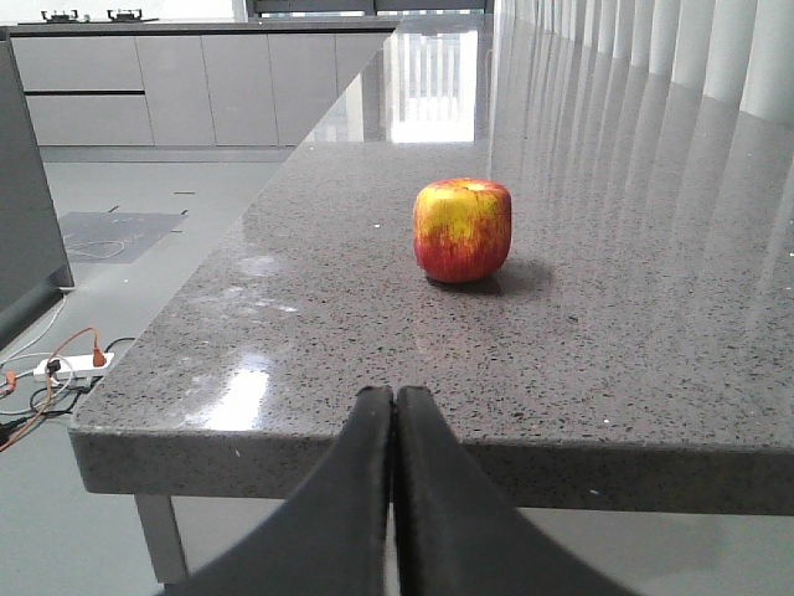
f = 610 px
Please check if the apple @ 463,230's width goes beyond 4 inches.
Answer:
nope
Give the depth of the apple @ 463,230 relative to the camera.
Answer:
0.391 meters
